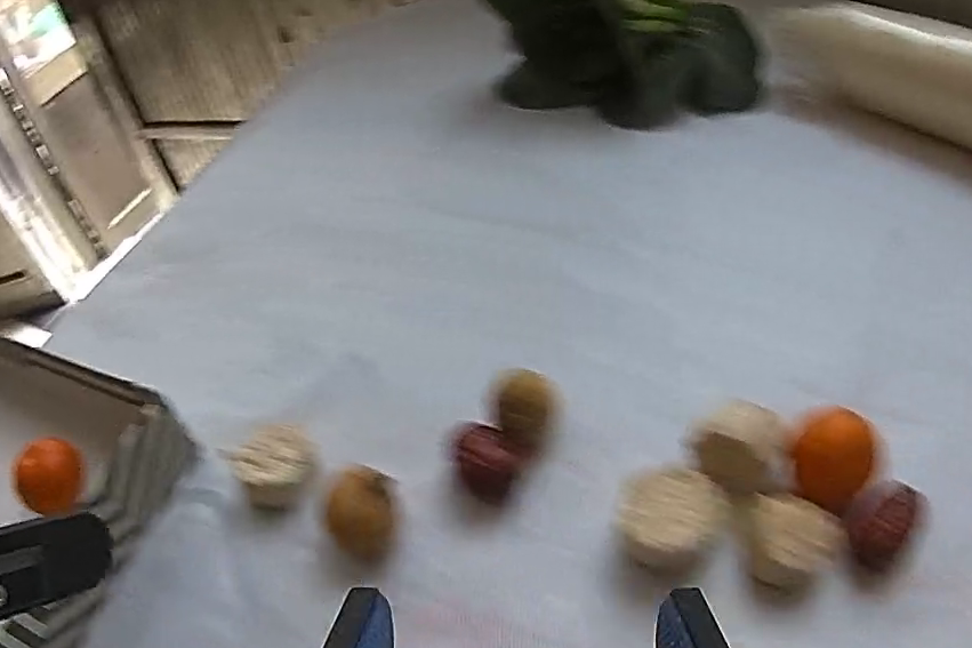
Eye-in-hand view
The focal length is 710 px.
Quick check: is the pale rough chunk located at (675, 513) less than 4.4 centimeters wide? Yes.
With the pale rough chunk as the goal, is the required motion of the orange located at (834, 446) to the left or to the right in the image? Left.
